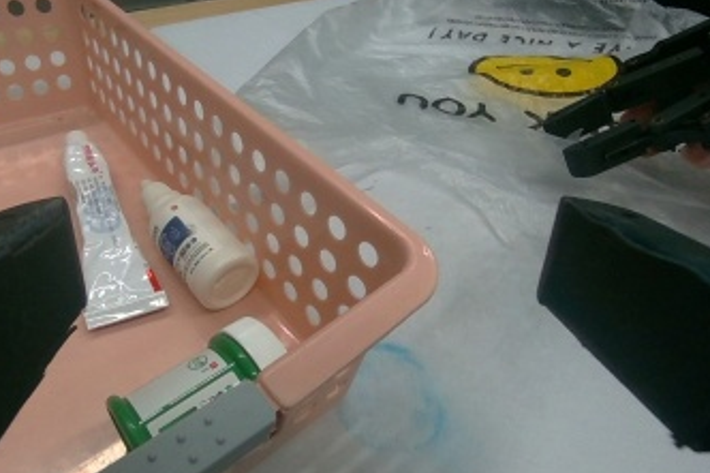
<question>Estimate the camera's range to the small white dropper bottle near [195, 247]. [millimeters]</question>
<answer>It's about 197 millimeters away.</answer>
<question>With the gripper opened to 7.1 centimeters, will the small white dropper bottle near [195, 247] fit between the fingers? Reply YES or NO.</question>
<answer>YES.</answer>
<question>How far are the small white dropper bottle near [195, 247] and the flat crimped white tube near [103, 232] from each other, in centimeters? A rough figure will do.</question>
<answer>It comes to 5 centimeters.</answer>
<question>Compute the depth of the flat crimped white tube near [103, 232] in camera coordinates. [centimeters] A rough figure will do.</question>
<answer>About 22 centimeters.</answer>
